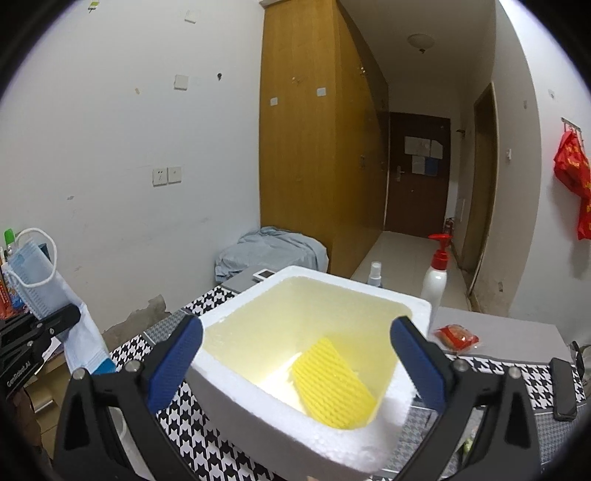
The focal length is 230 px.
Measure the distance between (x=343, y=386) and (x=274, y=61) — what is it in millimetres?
1858

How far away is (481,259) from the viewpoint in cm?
156.3

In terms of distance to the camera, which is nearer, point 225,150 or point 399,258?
point 225,150

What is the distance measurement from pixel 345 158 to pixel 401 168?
2.393m

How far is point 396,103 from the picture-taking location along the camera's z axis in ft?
9.510

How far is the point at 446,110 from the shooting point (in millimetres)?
2497

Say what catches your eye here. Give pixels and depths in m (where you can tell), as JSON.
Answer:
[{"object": "foam box", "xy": [280, 429], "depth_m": 0.090}, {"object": "small spray bottle", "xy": [375, 273], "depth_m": 0.373}, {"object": "dark phone", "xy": [563, 388]}, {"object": "red packet", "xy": [456, 336], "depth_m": 0.317}, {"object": "yellow ribbed sponge", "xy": [332, 388], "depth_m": 0.208}]

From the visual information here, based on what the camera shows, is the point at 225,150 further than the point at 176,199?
Yes

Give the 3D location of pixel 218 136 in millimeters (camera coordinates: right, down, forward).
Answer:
(-471, -703, 1197)

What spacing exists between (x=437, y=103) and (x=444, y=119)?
0.295 meters

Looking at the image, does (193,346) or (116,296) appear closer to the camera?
(193,346)

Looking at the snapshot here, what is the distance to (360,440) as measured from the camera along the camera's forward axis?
81mm

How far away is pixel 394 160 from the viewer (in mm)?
3278

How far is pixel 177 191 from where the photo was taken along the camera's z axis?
3.463 feet

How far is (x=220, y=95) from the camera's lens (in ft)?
3.616

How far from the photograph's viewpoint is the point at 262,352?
0.786ft

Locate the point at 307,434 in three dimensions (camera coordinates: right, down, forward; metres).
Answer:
(0.006, 0.092, 0.087)

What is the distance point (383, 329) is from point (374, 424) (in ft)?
0.445
